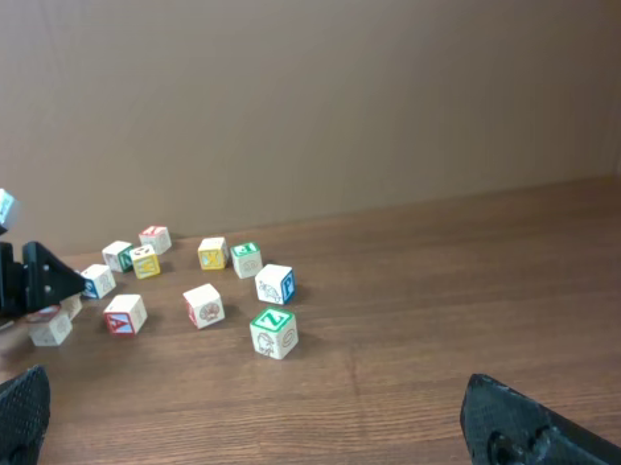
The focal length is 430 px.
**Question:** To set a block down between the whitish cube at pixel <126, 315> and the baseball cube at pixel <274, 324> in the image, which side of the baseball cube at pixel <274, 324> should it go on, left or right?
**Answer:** Left.

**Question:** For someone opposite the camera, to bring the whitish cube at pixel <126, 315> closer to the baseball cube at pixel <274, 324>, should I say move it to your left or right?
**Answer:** Left.

